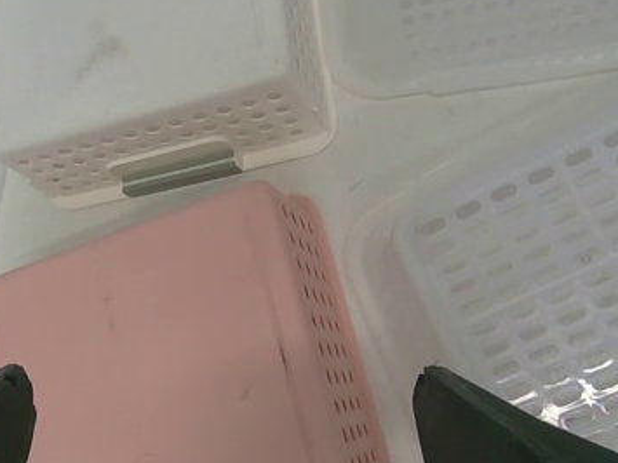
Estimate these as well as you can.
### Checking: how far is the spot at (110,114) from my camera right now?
37.4 centimetres

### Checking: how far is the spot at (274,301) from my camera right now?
32.7 centimetres

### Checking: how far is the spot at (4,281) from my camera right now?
36.6 centimetres

